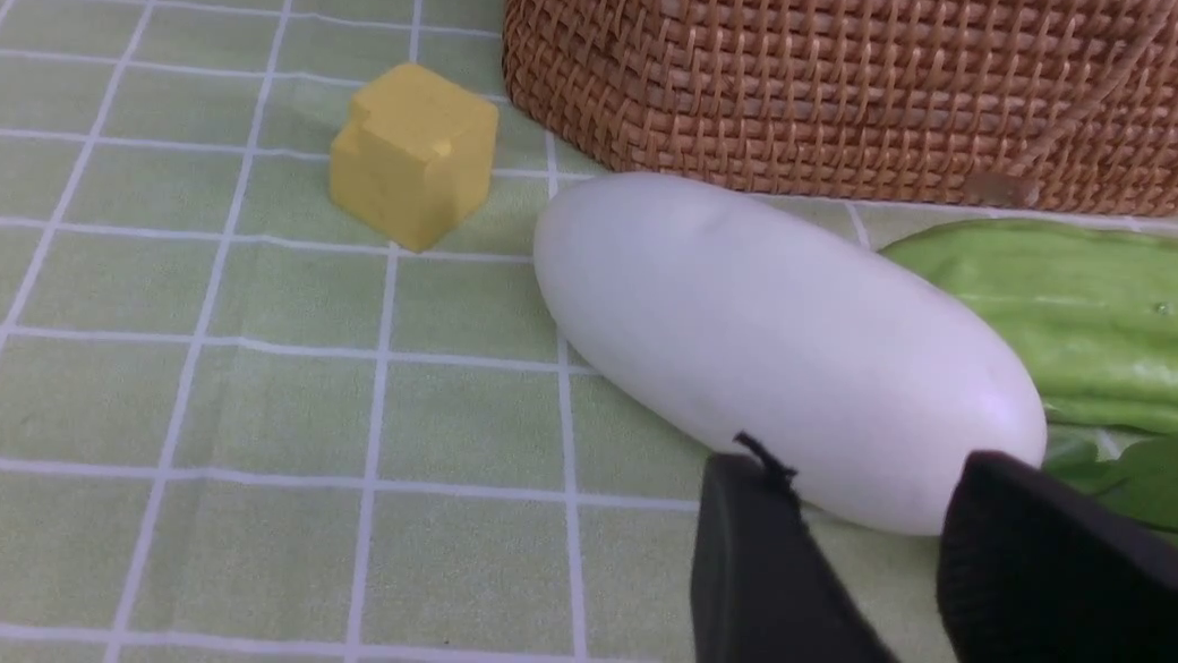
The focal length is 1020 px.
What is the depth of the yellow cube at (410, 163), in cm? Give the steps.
Real size ≈ 4.6 cm
Opposite edges: (376, 230), (453, 83)
Size in the image = √((453 - 376)² + (230 - 83)²) = 166 px
Distance = focal length · real size / size in the image = 1020 · 4.6 / 166 = 28.3 cm
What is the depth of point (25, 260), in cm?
27.4
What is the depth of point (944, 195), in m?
0.32
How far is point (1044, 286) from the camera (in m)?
0.24
